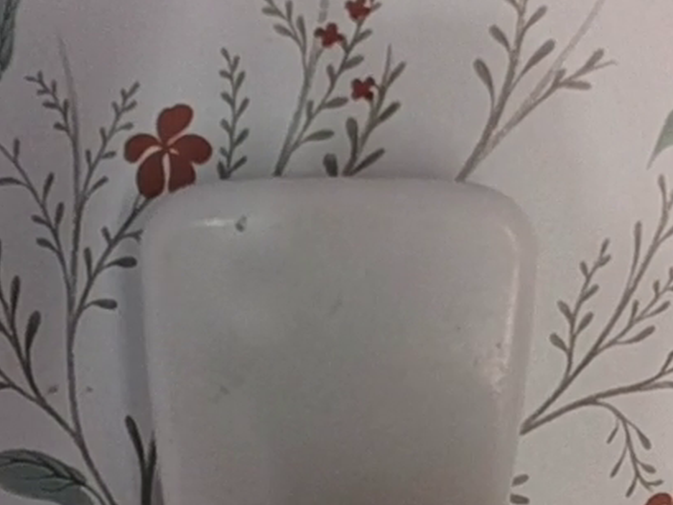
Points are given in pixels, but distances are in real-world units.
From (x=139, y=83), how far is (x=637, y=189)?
0.085 m

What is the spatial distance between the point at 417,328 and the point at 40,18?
0.078m

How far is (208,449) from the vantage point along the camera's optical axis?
0.072m

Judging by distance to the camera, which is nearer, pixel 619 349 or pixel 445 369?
pixel 445 369

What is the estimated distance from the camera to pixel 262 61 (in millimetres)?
83

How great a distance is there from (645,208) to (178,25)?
8.4cm

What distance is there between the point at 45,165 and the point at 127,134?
1.6 centimetres

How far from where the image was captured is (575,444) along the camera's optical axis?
0.307 ft

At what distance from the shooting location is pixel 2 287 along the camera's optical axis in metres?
0.086

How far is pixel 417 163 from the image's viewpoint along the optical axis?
86 mm

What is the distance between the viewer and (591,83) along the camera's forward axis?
85 millimetres

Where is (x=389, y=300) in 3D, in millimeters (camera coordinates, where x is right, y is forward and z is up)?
(7, 70, -6)

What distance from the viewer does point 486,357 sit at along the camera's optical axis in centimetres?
7.1

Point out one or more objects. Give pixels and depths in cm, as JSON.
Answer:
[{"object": "remote control", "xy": [336, 382], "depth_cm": 7.1}]

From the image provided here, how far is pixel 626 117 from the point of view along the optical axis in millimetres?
86

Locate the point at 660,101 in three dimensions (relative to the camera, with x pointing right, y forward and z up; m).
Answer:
(0.057, 0.086, 0.027)
